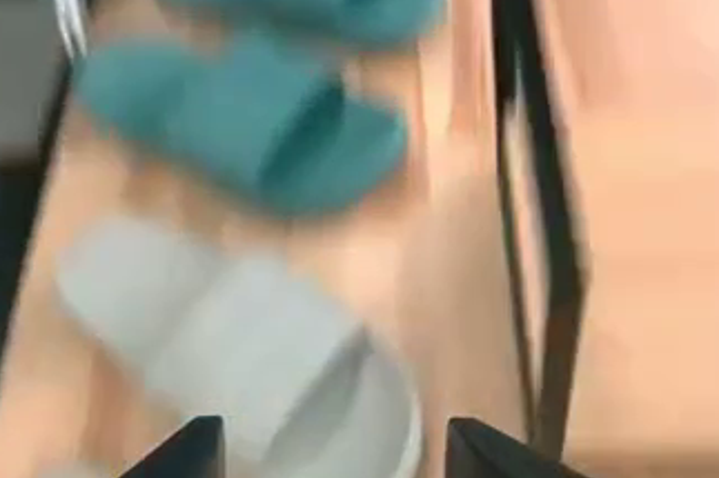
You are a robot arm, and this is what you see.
Please state whether the teal slides at 254,114 is down or up from the grey slide at 245,361 in the image frame. Up.
To open up space between the gripper and the grey slide at 245,361, which way should the gripper move sideways? Right.
quick one: gripper goes right, does it move away from the teal slides at 254,114? Yes.
